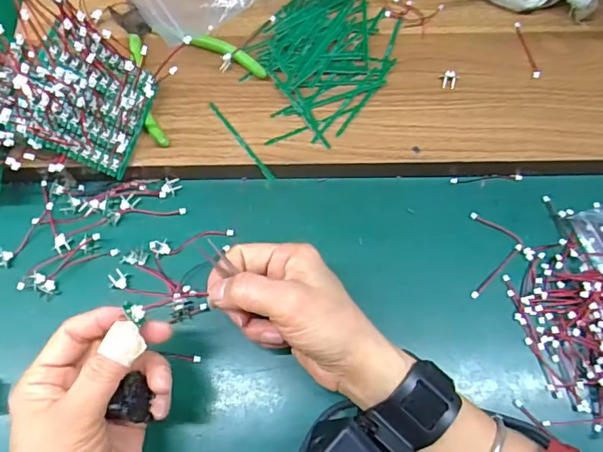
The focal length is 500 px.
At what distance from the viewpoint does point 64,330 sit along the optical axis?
279 mm

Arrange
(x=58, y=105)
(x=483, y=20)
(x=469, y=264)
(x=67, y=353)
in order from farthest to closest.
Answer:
(x=483, y=20) > (x=469, y=264) > (x=58, y=105) > (x=67, y=353)

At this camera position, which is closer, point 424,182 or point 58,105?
point 58,105

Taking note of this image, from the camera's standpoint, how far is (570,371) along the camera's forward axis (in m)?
0.357

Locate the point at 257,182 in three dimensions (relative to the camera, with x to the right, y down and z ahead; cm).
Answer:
(-3.6, -3.6, 40.7)

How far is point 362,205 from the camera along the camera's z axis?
0.398 m

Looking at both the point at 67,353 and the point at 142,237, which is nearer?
the point at 67,353

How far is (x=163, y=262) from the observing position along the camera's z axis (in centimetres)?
37.9

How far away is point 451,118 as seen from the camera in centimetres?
40.1

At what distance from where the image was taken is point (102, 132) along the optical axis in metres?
0.363

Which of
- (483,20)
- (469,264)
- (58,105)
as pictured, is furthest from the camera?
(483,20)

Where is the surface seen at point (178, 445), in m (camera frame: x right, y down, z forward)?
(-0.084, 0.150, 0.340)

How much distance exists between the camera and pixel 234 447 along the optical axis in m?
0.339

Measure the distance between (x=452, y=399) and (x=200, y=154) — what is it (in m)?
0.248

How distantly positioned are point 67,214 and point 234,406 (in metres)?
0.198

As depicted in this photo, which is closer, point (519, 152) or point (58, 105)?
point (58, 105)

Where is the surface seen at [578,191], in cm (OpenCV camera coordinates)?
(22.4, -2.8, 40.2)

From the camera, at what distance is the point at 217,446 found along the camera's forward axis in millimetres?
339

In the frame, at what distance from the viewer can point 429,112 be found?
0.402 metres

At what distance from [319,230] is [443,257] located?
0.098 m

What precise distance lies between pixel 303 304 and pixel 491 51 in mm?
287

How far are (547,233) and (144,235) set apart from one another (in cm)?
31.6

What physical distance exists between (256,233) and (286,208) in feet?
0.103
